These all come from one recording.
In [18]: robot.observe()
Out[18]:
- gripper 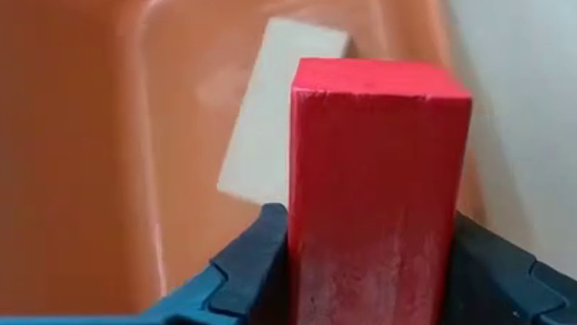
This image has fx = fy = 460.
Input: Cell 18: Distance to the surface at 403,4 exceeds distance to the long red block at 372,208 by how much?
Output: 94 millimeters
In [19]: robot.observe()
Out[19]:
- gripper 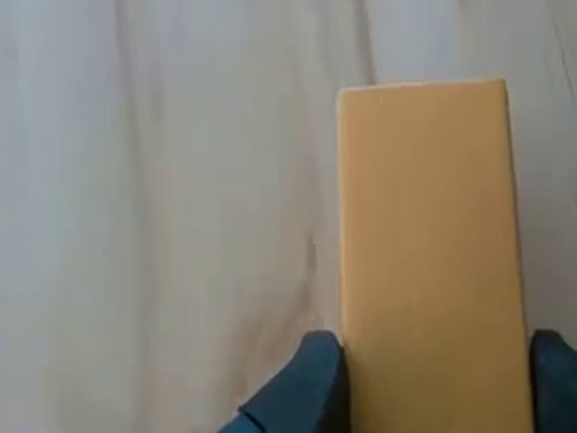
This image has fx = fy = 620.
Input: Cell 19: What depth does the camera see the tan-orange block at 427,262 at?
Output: 94 millimeters
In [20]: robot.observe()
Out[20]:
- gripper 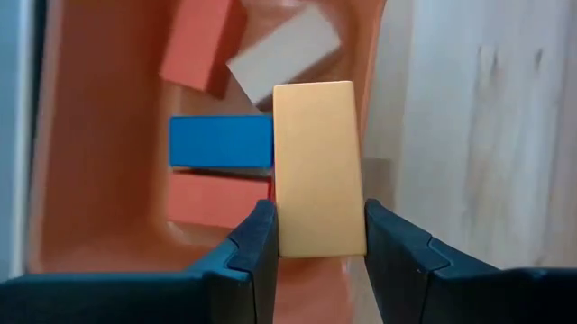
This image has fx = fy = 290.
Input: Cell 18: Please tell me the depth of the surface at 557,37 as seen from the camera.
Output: 161 millimeters
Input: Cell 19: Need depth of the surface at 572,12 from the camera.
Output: 151 millimeters
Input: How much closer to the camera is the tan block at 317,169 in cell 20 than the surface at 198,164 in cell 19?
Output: 78 millimeters
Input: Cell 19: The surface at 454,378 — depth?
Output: 89 millimeters
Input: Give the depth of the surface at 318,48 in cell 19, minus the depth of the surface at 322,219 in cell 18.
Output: 96 millimeters
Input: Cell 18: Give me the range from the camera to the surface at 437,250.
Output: 79 millimeters
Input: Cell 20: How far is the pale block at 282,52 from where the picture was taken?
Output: 183 millimeters
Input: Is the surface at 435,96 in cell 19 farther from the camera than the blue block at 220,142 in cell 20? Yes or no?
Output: no
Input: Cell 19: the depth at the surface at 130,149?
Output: 188 millimeters
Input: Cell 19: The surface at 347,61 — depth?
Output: 170 millimeters
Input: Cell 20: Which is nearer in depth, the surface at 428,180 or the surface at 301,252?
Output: the surface at 301,252
